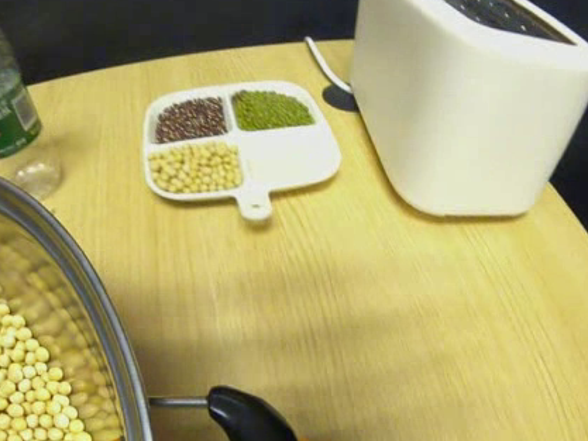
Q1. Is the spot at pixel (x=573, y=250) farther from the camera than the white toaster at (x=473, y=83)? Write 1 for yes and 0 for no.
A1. 1

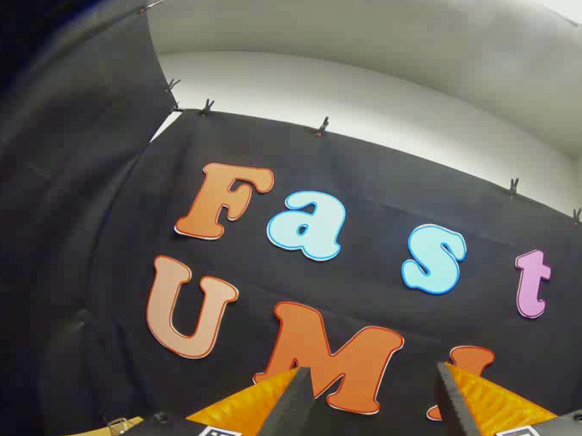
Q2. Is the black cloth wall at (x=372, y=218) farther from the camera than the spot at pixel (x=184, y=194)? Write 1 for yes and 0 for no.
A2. 0

